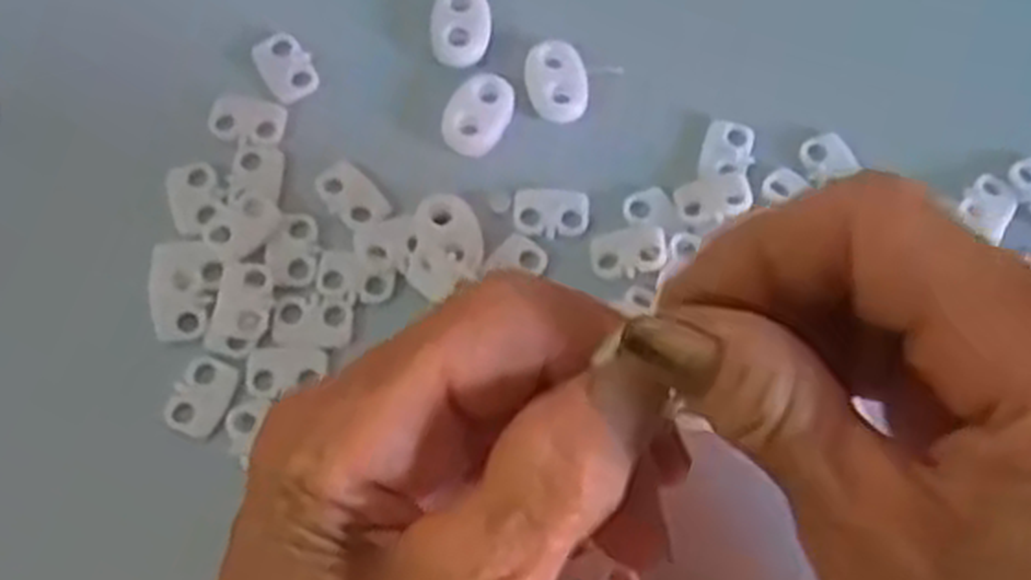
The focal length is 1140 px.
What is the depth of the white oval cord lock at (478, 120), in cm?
28.0
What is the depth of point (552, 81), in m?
0.282
